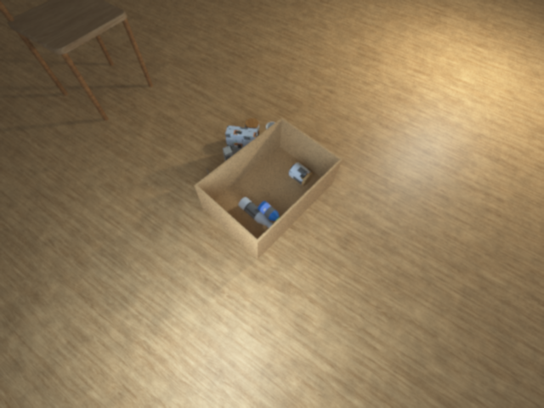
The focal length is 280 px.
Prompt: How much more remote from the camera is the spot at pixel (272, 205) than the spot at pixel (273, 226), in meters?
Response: The gap is 0.30 meters.

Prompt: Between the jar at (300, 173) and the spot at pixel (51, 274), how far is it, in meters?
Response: roughly 1.27 meters

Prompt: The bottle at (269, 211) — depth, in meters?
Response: The bottle at (269, 211) sits about 1.35 meters away.

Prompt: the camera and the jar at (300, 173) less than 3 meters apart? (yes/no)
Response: yes

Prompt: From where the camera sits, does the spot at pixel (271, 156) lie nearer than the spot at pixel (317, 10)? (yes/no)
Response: yes

